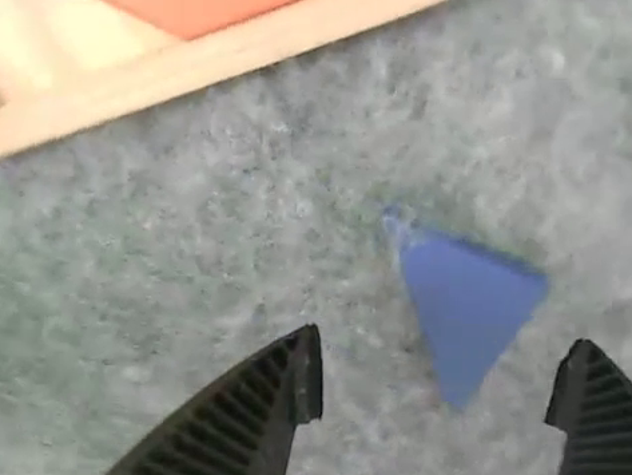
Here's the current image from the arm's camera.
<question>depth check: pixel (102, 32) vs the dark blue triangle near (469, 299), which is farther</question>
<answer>the dark blue triangle near (469, 299)</answer>
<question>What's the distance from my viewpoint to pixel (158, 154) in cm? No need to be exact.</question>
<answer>16 cm</answer>
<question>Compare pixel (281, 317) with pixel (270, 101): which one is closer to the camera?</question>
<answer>pixel (270, 101)</answer>
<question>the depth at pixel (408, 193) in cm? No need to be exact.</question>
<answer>16 cm</answer>
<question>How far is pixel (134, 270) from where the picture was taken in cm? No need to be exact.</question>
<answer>17 cm</answer>
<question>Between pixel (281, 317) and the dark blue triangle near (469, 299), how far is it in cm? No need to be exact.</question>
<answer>6 cm</answer>
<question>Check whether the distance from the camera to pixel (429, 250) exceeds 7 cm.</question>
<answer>yes</answer>
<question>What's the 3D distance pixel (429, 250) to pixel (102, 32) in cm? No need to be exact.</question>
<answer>10 cm</answer>
